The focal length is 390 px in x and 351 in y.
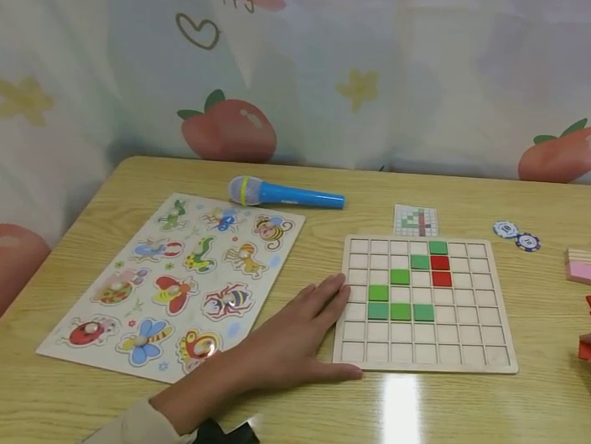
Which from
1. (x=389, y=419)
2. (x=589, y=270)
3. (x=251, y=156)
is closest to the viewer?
(x=389, y=419)

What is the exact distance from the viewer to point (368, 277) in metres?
0.528

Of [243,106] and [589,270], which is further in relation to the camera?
[243,106]

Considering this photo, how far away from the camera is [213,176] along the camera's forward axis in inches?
29.03

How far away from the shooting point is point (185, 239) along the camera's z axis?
0.614 meters

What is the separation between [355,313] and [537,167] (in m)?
0.468

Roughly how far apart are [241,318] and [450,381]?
0.268 meters

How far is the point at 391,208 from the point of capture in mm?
622

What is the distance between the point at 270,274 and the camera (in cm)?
55.2

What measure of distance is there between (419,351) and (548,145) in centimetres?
46.1

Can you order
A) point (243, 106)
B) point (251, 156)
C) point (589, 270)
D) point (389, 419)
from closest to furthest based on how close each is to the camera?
point (389, 419)
point (589, 270)
point (243, 106)
point (251, 156)

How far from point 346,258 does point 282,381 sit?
0.210 m

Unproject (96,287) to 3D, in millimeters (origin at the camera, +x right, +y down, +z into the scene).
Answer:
(-248, 95, 569)

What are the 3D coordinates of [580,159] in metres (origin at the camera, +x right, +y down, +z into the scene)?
(0.515, -0.130, 0.623)

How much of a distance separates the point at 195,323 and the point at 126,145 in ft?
1.350

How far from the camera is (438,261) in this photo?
0.532 metres

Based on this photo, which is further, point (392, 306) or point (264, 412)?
point (392, 306)

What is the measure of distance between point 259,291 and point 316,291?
0.254 ft

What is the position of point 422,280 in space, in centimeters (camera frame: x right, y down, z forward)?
(17.3, 9.0, 51.3)

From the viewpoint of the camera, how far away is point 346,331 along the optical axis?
47.6 cm

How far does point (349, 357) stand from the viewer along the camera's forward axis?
1.489 feet

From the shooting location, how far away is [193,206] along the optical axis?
66.3 centimetres
